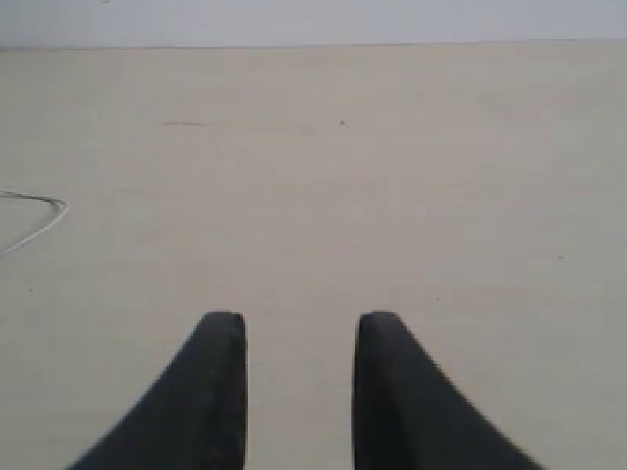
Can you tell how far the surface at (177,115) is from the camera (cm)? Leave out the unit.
57.5
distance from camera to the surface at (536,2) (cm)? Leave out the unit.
67.5
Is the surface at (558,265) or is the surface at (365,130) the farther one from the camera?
surface at (365,130)
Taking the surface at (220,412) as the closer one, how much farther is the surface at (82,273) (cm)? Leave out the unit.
33.7
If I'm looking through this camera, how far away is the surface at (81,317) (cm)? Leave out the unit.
40.2
